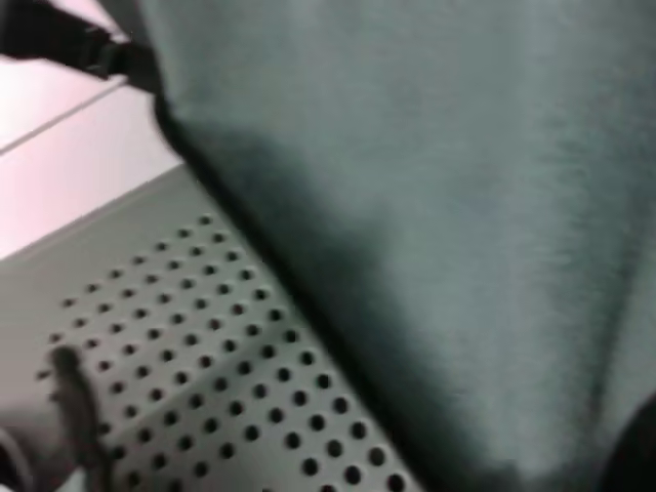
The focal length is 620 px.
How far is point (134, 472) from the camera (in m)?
0.195
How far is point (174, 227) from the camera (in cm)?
23.3
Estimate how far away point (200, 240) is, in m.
0.229
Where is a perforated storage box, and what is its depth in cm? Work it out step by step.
Position in the image: (223, 397)
Opposite edges: (109, 448), (298, 313)
Apparent size = √((298 - 109)² + (448 - 313)²) = 232 px
Physical size ≈ 7.4 cm
Distance = focal length · physical size / apparent size = 620 · 7.4 / 232 = 19.8 cm
